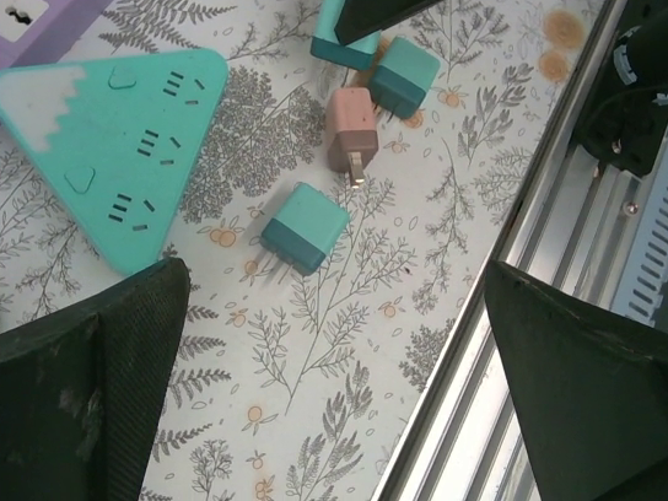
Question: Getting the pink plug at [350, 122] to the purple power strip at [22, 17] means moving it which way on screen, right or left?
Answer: left

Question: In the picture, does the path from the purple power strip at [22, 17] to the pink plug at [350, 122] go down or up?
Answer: down

